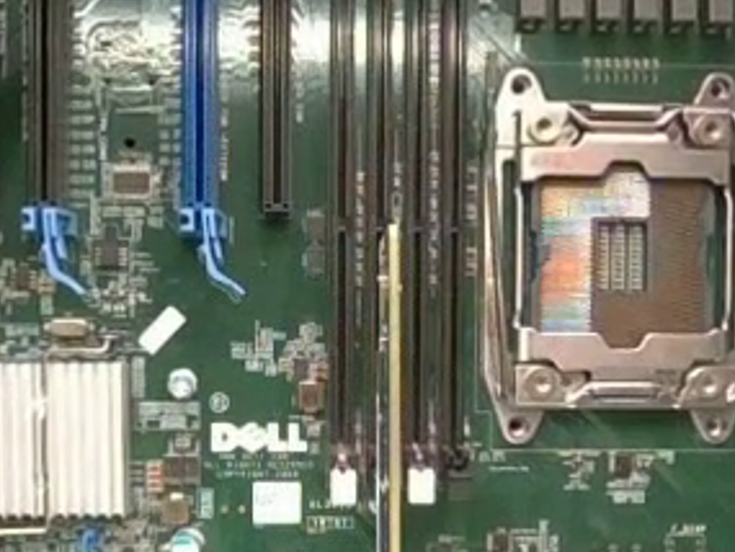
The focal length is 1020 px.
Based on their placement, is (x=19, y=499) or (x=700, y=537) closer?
(x=19, y=499)

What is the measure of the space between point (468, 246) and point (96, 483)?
12.0 centimetres

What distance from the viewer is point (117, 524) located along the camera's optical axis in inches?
10.74

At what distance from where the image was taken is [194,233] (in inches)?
10.70

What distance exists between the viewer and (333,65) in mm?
284

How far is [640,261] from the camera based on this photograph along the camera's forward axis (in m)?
0.286

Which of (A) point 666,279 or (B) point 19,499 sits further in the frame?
(A) point 666,279

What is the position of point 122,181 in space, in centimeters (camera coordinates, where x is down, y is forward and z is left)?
(-2.5, 27.9, 6.7)

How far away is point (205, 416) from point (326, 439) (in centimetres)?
3.4

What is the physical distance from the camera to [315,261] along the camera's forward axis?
0.281 m

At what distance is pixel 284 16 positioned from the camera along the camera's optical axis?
0.927ft

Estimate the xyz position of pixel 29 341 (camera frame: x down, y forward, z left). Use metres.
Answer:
(0.018, 0.274, 0.093)

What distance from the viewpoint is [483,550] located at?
280 mm

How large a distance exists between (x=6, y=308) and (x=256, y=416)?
7.4cm

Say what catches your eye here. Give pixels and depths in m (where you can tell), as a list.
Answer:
- ram (393, 439)
- empty processor socket (617, 256): 0.285 m
- motherboard (287, 519): 0.276 m

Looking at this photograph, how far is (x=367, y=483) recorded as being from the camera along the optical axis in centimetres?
27.5

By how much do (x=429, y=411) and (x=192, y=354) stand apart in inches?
2.64
